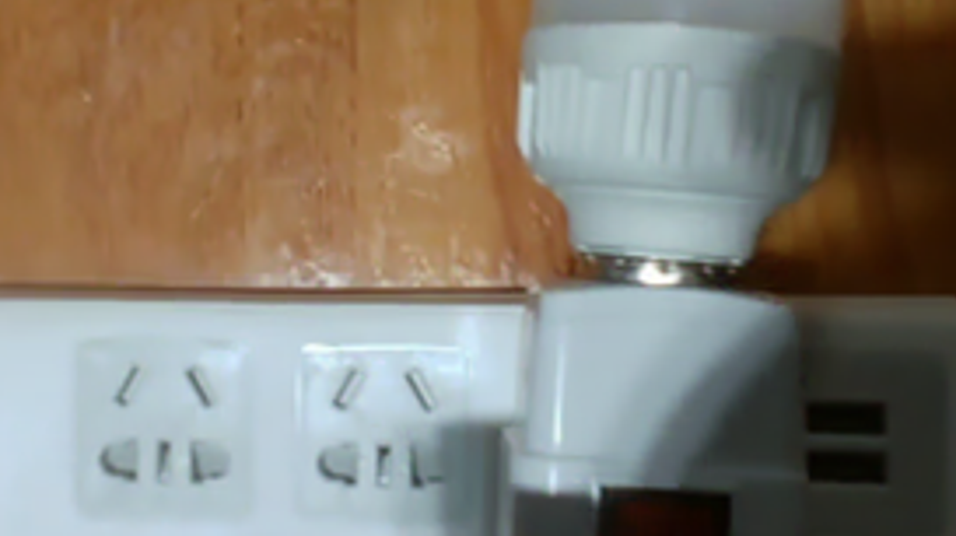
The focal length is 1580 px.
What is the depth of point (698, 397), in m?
0.23
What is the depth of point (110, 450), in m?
0.30
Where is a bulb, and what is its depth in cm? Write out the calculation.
Position in the image: (681, 47)
Endpoints: (532, 20), (835, 52)
Span in pixels = √((835 - 532)² + (52 - 20)²) = 305 px
Physical span ≈ 4.5 cm
Depth = focal length · physical span / span in pixels = 1580 · 4.5 / 305 = 23.3 cm
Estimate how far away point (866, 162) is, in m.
0.32
